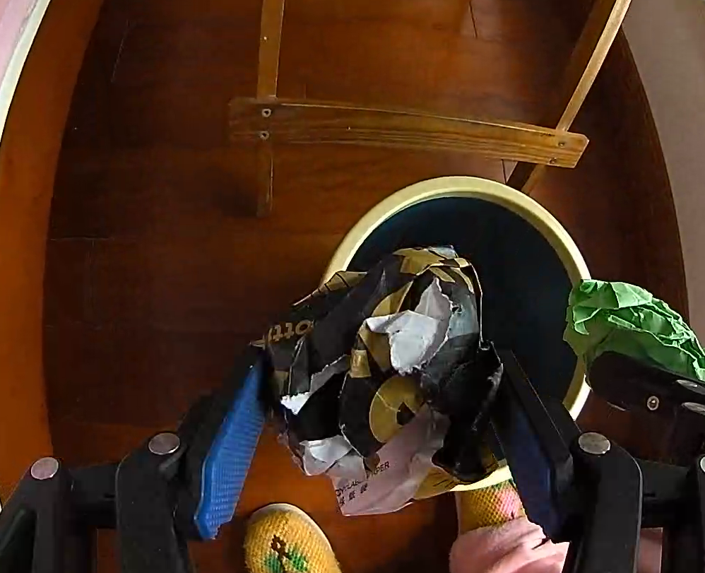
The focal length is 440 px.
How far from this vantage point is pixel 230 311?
56.2 centimetres

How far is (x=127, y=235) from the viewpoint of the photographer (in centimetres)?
54.4

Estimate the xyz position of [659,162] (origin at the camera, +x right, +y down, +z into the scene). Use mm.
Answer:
(573, -222, 640)

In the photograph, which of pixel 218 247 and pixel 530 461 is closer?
pixel 530 461

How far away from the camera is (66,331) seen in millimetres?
511

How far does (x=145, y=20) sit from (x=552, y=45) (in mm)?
786

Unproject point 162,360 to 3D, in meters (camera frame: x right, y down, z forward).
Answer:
(-0.255, 0.102, 0.537)

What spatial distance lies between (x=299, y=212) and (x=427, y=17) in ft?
1.471

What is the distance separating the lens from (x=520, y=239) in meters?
0.404

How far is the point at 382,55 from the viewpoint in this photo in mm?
650

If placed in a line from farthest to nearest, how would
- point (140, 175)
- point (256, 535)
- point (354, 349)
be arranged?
point (140, 175)
point (256, 535)
point (354, 349)

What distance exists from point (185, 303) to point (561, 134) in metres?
0.525

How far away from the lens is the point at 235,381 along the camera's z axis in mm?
98

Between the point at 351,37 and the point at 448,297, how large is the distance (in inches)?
26.78

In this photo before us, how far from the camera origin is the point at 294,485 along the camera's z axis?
0.537 m

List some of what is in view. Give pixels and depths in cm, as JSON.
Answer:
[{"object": "crumpled black-and-gold wrapper", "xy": [394, 355], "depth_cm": 10.3}]

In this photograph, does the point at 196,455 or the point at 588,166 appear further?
the point at 588,166

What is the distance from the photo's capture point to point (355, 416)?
0.103 meters
